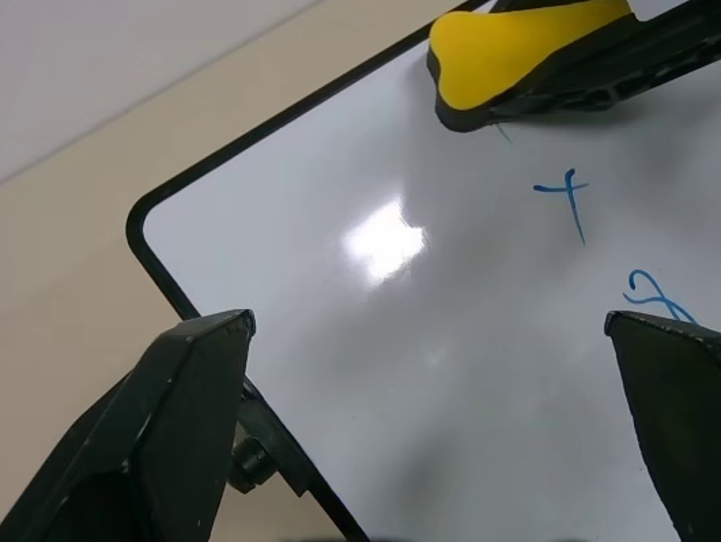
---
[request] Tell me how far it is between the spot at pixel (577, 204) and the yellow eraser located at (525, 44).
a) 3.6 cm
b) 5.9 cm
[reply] b
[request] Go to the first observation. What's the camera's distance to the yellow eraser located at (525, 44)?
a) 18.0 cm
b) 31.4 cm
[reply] a
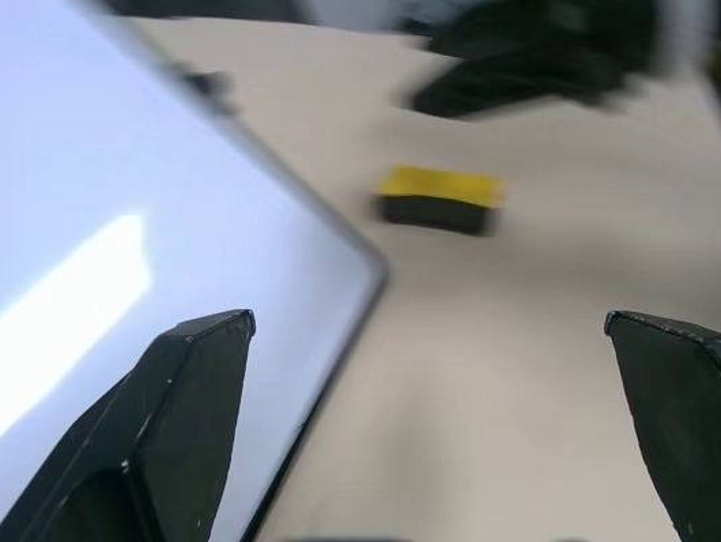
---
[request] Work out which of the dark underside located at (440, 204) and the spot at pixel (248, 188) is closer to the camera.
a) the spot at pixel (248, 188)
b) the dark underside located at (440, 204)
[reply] a
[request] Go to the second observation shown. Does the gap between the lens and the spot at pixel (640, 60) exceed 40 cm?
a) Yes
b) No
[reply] b
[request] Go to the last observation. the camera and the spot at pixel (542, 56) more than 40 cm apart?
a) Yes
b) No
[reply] b
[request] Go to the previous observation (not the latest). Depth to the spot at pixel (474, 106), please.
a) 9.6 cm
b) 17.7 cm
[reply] b
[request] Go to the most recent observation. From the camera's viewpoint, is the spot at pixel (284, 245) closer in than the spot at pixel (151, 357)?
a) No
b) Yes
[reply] a
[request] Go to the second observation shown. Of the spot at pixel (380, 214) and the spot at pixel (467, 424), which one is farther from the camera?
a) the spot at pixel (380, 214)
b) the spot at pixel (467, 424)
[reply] a
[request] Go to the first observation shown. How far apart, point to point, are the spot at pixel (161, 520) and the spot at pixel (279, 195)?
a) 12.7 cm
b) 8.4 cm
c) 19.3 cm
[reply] a
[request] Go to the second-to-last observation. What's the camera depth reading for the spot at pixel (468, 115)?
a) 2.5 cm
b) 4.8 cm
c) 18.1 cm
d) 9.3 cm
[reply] c
